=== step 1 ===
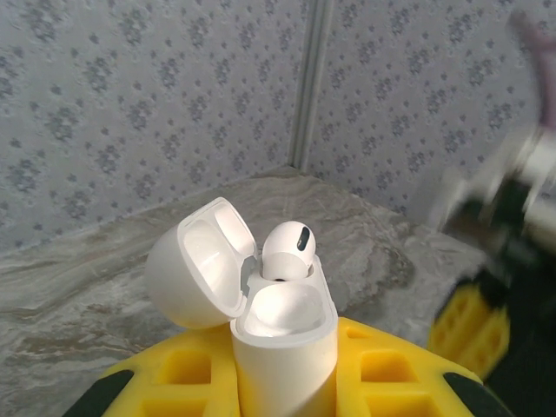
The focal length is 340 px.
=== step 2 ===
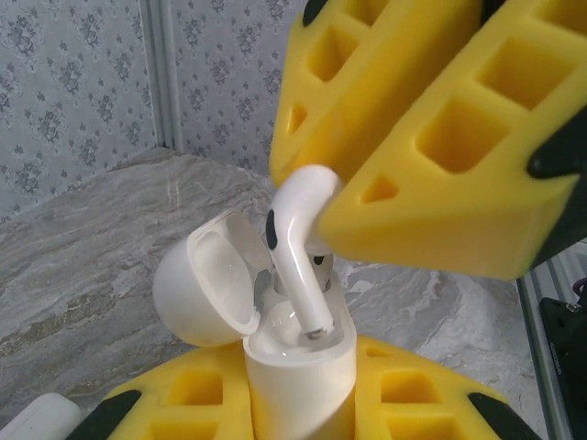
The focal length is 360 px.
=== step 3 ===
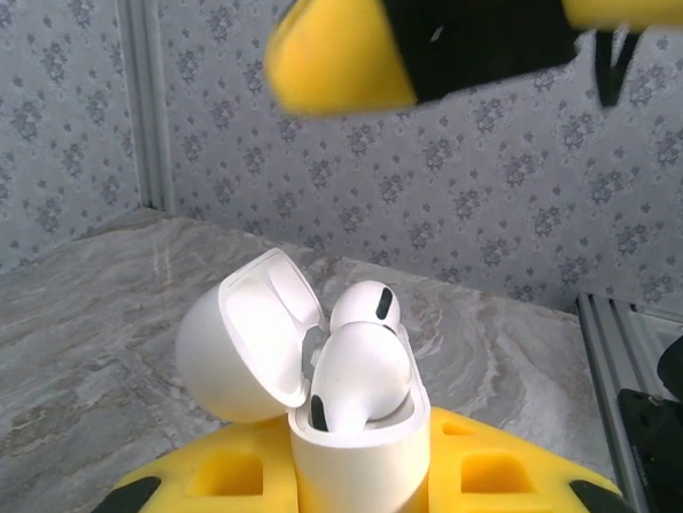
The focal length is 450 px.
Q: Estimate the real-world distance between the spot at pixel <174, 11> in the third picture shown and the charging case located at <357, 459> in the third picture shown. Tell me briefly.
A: approx 77.9 cm
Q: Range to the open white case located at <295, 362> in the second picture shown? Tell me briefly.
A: The depth is 6.3 cm.
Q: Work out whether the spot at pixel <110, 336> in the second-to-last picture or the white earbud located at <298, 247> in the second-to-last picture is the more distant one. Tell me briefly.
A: The spot at pixel <110, 336> in the second-to-last picture.
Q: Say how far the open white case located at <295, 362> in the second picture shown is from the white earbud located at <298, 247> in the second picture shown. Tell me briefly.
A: That's roughly 2.0 cm.
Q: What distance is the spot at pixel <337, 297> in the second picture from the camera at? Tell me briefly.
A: That's 7.7 cm.
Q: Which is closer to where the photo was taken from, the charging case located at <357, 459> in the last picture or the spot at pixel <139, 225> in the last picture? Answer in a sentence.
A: That's the charging case located at <357, 459> in the last picture.
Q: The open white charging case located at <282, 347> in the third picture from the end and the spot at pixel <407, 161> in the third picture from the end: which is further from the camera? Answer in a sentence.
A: The spot at pixel <407, 161> in the third picture from the end is the farther one.
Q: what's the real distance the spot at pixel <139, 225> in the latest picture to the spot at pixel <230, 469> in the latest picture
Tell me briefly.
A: I get 71.1 cm.
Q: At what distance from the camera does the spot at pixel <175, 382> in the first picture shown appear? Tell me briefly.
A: Close to 7.1 cm.
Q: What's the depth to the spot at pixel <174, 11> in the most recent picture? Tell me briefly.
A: That's 68.4 cm.
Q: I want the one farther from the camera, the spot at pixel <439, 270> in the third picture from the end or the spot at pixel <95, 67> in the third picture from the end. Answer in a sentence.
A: The spot at pixel <439, 270> in the third picture from the end is farther.
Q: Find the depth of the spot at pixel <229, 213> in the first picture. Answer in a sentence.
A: The spot at pixel <229, 213> in the first picture sits about 9.2 cm away.
